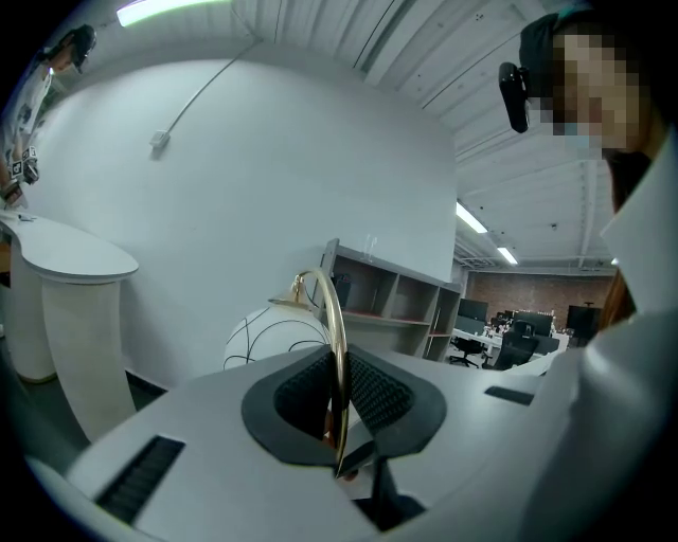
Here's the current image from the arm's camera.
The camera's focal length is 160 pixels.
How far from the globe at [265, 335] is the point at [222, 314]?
roughly 624 millimetres
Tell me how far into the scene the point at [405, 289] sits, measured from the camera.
roughly 852 millimetres
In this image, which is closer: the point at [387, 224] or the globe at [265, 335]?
the globe at [265, 335]
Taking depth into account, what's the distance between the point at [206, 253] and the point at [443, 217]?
roughly 1412 millimetres
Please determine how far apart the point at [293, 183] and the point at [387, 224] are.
roughly 517 millimetres
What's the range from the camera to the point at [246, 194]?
roughly 603 millimetres
